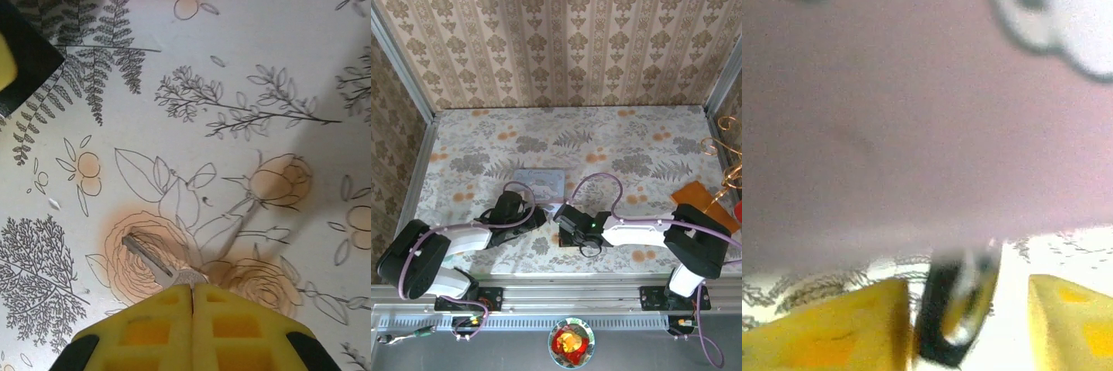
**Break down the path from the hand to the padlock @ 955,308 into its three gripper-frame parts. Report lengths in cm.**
left by 0.3 / down by 0.1 / back by 0.2

